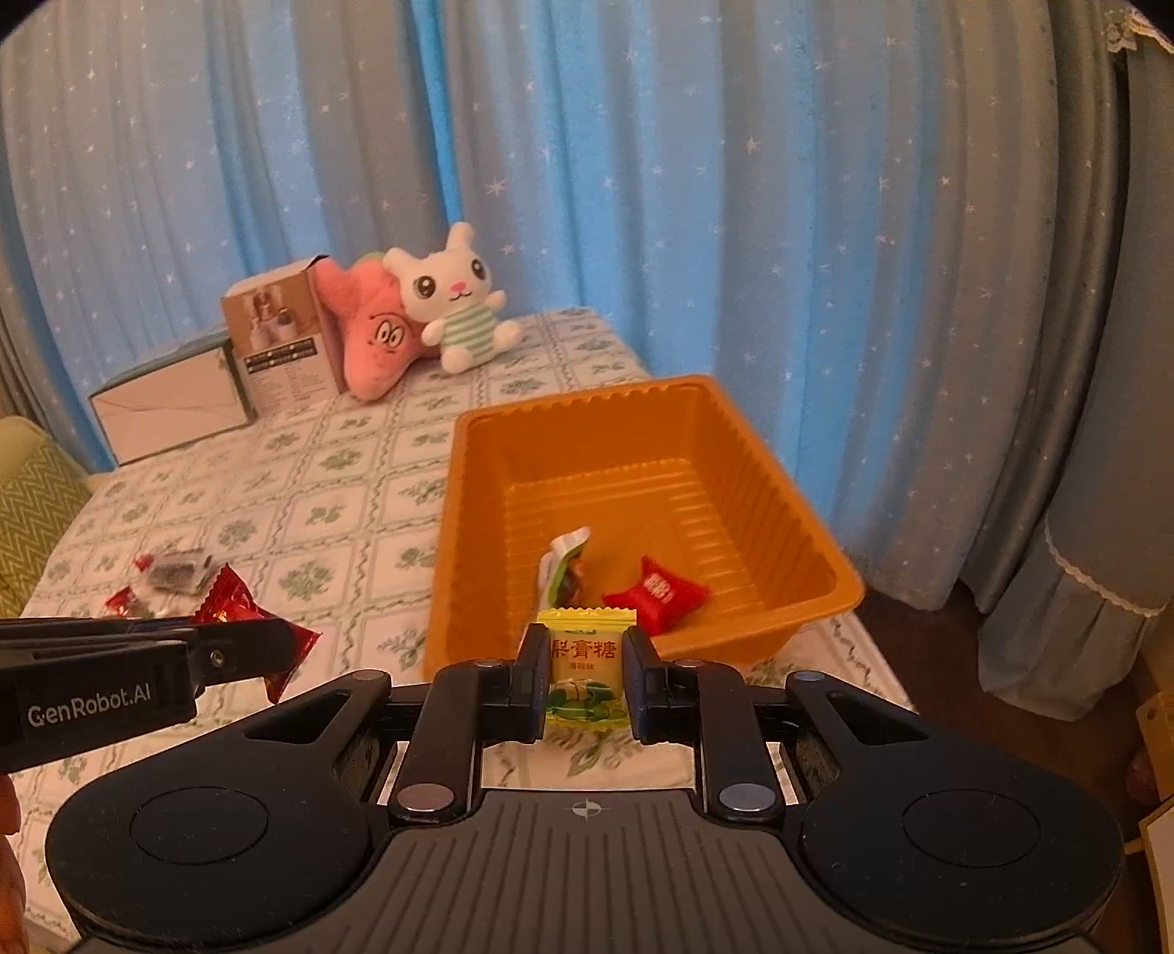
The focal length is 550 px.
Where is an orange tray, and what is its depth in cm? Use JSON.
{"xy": [666, 475], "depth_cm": 45.5}
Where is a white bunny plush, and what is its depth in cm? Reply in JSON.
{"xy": [446, 293], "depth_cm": 62.2}
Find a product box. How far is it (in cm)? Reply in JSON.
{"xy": [287, 343], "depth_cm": 63.1}
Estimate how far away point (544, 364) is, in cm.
66.6
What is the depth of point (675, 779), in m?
0.249
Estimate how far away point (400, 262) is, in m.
0.623
